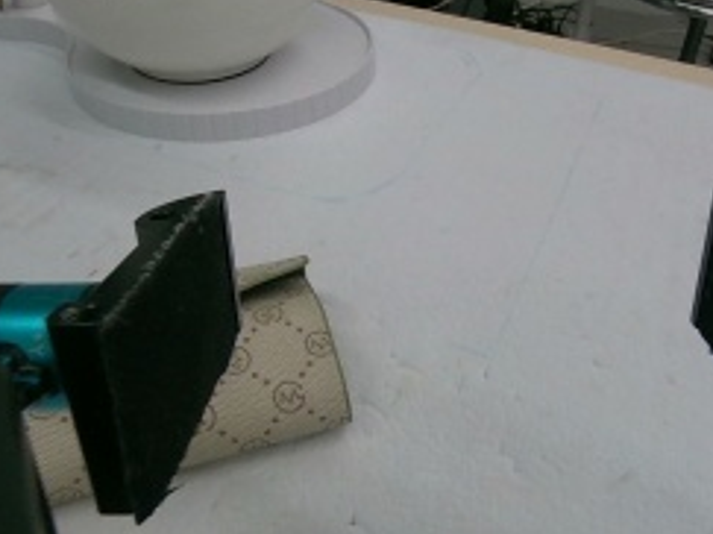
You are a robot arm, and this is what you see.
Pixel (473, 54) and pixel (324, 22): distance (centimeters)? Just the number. 9.3
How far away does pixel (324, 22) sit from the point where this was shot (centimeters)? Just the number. 38.7
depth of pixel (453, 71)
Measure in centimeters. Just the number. 36.6
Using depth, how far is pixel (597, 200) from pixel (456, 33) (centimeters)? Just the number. 18.8
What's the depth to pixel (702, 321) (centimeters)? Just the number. 10.8
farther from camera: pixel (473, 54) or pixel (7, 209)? pixel (473, 54)
